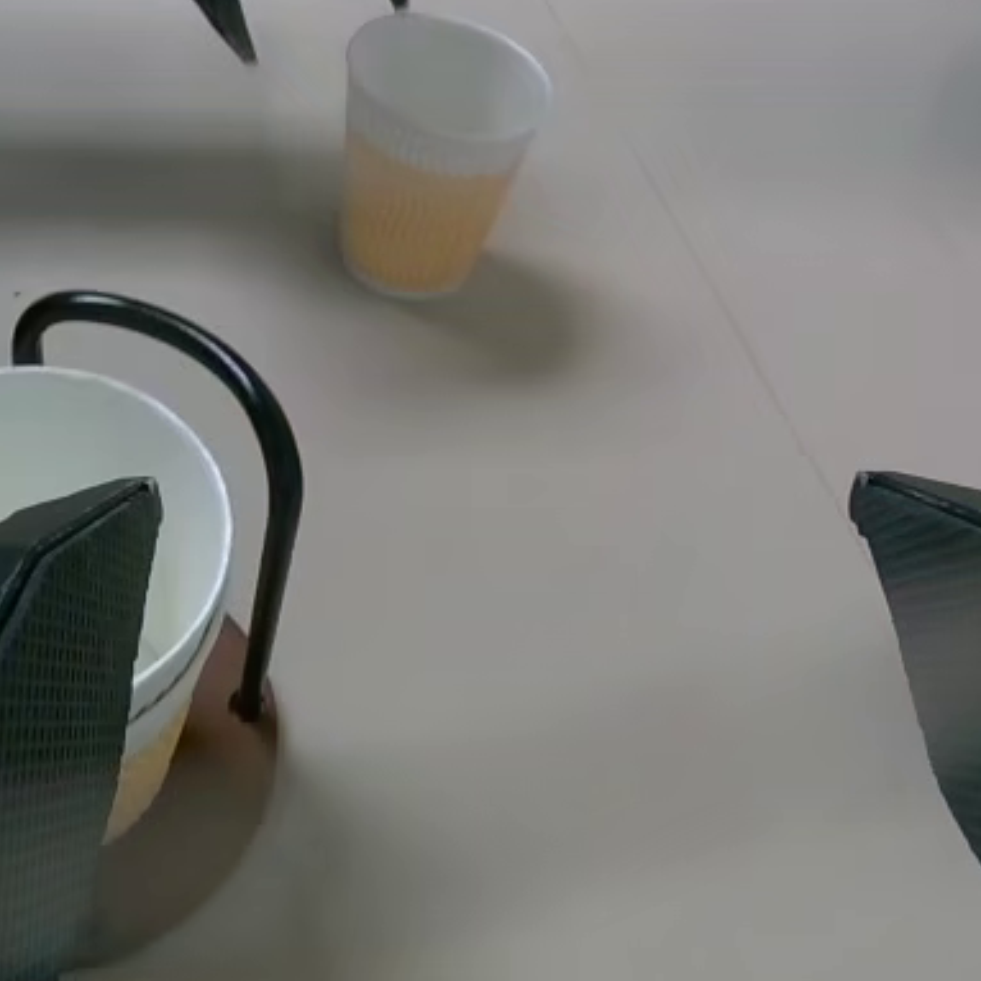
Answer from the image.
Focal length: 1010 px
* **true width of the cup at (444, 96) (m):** 0.060
